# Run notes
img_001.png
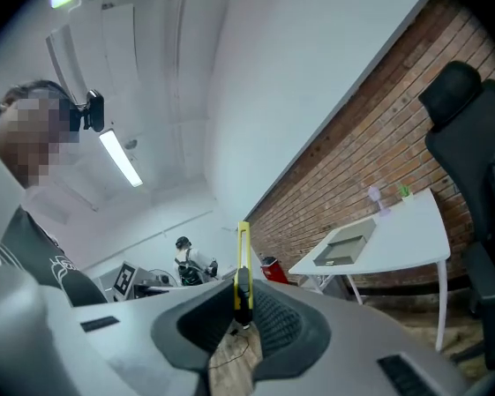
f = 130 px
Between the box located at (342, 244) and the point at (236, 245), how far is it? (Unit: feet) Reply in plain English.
Around 8.1 feet, point to point.

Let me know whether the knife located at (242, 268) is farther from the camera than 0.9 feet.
No.

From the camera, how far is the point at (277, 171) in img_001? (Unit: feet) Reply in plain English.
About 4.0 feet.

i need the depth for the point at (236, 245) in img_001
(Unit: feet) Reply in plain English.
9.2 feet.

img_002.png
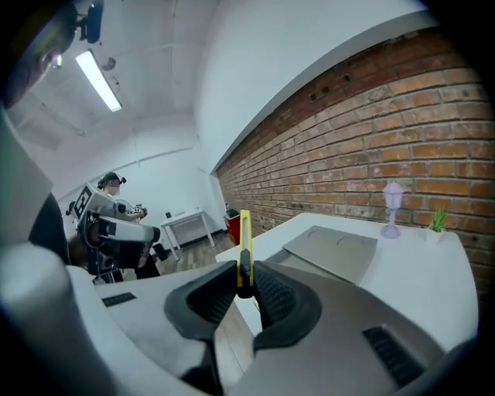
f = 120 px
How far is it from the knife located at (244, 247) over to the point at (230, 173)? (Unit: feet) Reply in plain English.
It comes to 5.6 feet.

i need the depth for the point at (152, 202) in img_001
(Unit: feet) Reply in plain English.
Roughly 8.8 feet.

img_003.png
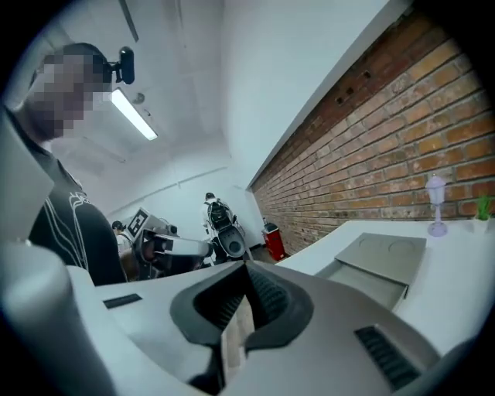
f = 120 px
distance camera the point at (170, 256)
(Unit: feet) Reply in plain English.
The depth is 0.6 feet.

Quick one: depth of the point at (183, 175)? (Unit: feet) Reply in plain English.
Depth: 8.2 feet.

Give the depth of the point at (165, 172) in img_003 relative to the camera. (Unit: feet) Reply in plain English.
8.0 feet or so.

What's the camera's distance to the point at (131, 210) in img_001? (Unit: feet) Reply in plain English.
About 8.0 feet.

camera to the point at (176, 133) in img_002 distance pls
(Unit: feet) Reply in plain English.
Approximately 6.9 feet.

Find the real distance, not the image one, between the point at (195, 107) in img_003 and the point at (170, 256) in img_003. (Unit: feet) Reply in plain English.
Roughly 8.4 feet.

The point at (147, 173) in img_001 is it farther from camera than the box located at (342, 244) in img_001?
Yes.

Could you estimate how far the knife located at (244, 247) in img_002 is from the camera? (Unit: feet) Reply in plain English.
The camera is 0.4 feet from the knife located at (244, 247) in img_002.

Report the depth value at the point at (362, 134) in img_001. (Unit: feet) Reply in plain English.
Its depth is about 2.1 feet.

